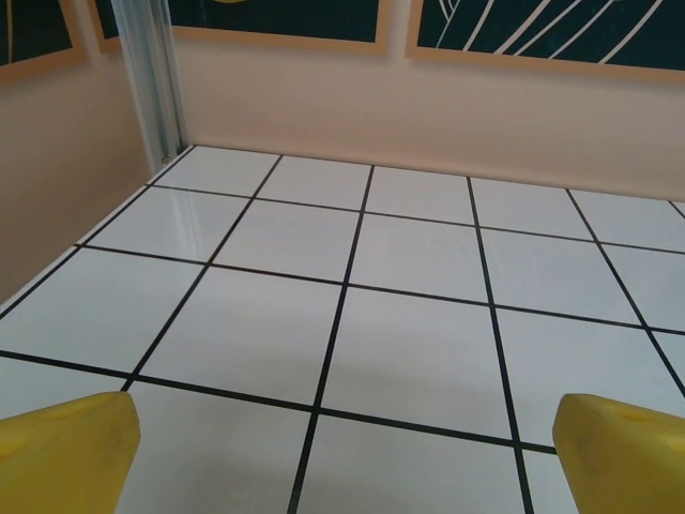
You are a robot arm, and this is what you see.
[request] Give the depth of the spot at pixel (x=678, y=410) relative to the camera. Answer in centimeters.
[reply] 22.4 centimeters
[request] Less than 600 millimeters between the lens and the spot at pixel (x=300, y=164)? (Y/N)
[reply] Y
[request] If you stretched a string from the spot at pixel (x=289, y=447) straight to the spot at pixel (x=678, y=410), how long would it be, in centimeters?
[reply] 20.6 centimeters
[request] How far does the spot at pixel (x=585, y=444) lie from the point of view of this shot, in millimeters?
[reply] 84 millimeters
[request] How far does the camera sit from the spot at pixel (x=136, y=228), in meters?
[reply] 0.335 meters
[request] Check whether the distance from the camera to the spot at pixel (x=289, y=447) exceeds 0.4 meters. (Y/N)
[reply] N
